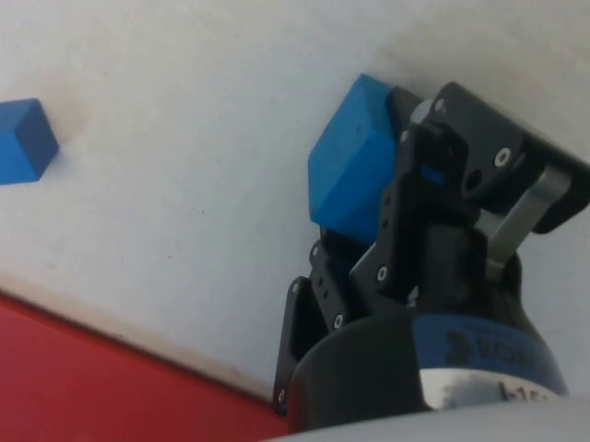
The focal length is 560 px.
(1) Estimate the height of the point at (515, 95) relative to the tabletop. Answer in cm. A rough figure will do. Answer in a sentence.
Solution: Relative to the tabletop, the height of the point at (515, 95) is 0 cm.
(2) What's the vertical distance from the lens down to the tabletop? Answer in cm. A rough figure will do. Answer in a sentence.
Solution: The lens's height over the tabletop is 25 cm.
